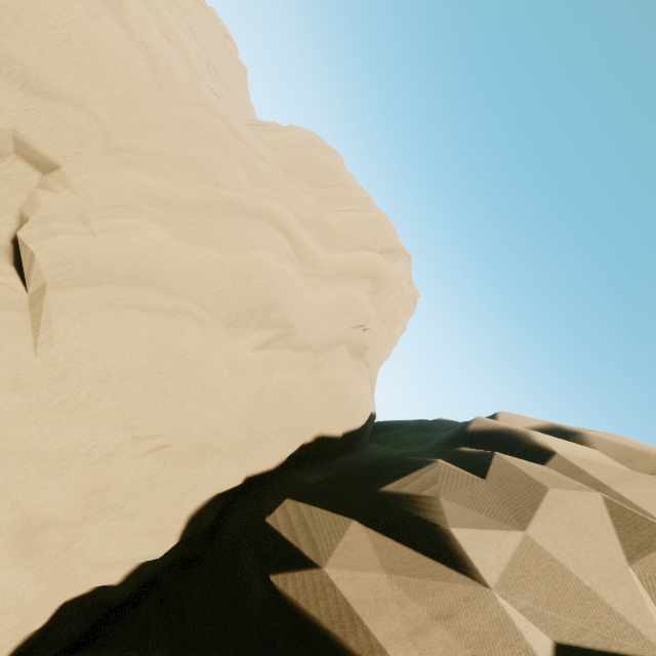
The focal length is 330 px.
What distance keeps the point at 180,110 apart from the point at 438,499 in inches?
352

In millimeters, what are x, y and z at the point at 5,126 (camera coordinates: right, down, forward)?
(-5160, -3224, 5250)

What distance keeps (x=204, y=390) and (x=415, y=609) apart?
400 cm

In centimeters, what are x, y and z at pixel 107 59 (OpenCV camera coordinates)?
(-396, -481, 588)

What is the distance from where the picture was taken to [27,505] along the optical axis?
4.21 meters

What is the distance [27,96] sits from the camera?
17.3ft

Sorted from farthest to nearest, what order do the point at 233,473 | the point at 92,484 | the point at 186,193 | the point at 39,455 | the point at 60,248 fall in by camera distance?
the point at 186,193, the point at 233,473, the point at 60,248, the point at 92,484, the point at 39,455

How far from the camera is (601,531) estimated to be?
3.65m

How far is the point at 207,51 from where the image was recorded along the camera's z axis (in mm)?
14062

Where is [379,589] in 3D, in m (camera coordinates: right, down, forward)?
(0.57, 2.87, 3.60)

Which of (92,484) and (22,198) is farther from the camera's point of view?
(22,198)

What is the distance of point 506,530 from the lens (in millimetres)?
3717

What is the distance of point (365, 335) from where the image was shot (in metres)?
8.15

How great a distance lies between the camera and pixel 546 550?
3.49m

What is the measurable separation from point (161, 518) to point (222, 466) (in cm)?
117

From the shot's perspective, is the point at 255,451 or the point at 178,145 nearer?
the point at 255,451

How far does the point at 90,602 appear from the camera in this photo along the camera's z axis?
6.15 m

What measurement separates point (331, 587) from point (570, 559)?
8.39ft

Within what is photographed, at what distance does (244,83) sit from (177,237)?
20150mm

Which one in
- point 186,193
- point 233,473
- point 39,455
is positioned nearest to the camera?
point 39,455

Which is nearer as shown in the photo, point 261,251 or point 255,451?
point 255,451

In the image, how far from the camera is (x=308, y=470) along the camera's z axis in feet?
21.3

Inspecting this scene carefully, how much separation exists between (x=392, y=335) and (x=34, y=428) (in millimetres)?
7895
